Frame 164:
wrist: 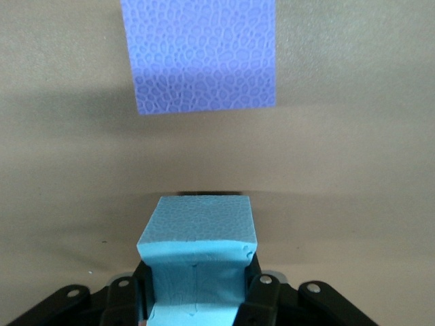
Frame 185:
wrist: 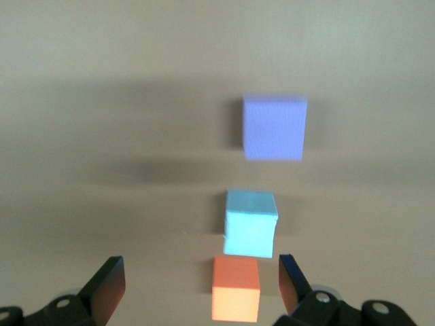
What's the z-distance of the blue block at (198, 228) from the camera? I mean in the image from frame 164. 13.9 cm.
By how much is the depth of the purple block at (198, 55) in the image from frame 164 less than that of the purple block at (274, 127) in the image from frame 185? 16.4 cm.
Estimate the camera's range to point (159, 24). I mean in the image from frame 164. 10.4 cm.
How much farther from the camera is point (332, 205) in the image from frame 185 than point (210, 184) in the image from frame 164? 17.9 cm.
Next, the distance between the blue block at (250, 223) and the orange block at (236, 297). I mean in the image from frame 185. 12.1 cm.
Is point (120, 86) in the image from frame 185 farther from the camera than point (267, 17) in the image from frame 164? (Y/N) Y.
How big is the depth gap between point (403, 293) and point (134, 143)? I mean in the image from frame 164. 3.3 cm.
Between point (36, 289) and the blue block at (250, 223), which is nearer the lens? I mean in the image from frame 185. The blue block at (250, 223).
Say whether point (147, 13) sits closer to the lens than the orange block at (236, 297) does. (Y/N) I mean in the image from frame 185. Y.
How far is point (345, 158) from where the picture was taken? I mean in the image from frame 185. 33.9 cm.
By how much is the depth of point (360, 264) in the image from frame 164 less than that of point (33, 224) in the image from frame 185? 19.8 cm.
